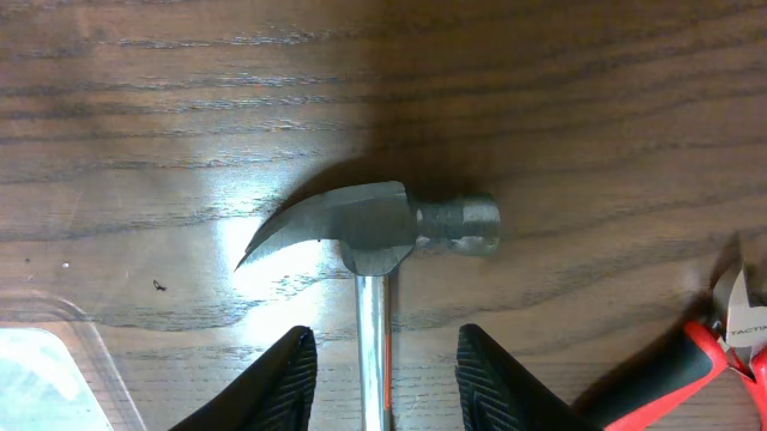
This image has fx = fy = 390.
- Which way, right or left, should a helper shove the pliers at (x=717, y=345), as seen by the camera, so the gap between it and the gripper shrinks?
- left
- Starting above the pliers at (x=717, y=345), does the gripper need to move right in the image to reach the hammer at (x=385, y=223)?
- no
